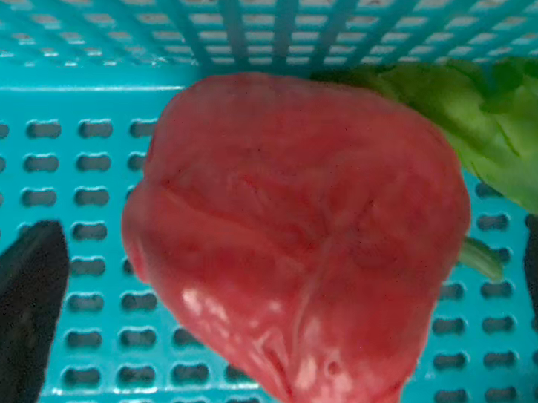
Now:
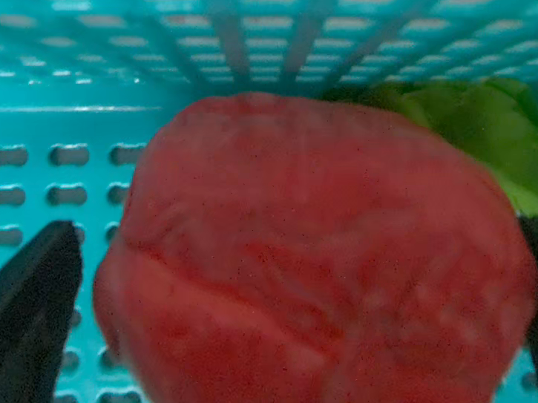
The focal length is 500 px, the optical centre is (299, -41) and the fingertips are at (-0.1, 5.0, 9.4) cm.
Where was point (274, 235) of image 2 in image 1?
[265, 171]
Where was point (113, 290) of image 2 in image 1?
[140, 218]
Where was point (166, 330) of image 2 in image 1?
[182, 247]
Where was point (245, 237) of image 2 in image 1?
[242, 173]
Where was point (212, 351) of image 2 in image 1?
[217, 262]
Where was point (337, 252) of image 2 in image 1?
[312, 183]
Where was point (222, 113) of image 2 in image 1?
[226, 84]
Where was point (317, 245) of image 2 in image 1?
[298, 178]
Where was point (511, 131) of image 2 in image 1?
[467, 104]
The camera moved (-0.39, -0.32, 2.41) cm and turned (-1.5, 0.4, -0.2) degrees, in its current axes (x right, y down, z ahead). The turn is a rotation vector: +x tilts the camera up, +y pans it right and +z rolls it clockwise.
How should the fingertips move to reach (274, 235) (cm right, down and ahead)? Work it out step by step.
Same point in image 1: (265, 171)
Lens distortion: small
Corrected for the turn = (265, 171) rotated by (1.5, -0.4, 0.2) degrees = (261, 156)
Disparity in y = 156 - 235 = -79 px
Pixels from centre = 156 - (-41) = 197 px
Depth = (focal length * move down - pixels from centre * move ahead) / disparity = (500 * (-0.32) - 197 * 2.41) / (-79) = (-160 - 474.77) / (-79) = -634.77 / (-79) = 8.0 cm
Right of the camera ≈ -0.4 cm
Down from the camera ≈ 4.2 cm
Offset = (right, down, depth) - fingertips = (-0.4, 4.2, 8.0) - (-0.1, 5.0, 9.4) = (-0.3, -0.8, -1.4) cm
Would closing now pinch that exact spot? maybe
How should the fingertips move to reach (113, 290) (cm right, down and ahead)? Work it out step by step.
Same point in image 1: (140, 218)
Lens distortion: small
Corrected for the turn = (140, 218) rotated by (1.5, -0.4, 0.2) degrees = (137, 202)
Disparity in y = 202 - 290 = -88 px
Pixels from centre = 202 - (-41) = 243 px
Depth = (focal length * move down - pixels from centre * move ahead) / disparity = (500 * (-0.32) - 243 * 2.41) / (-88) = (-160 - 585.63) / (-88) = -745.63 / (-88) = 8.5 cm
Right of the camera ≈ -3.2 cm
Down from the camera ≈ 5.3 cm
Offset = (right, down, depth) - fingertips = (-3.2, 5.3, 8.5) - (-0.1, 5.0, 9.4) = (-3.1, 0.3, -0.9) cm
Would closing now pinch that exact spot? maybe
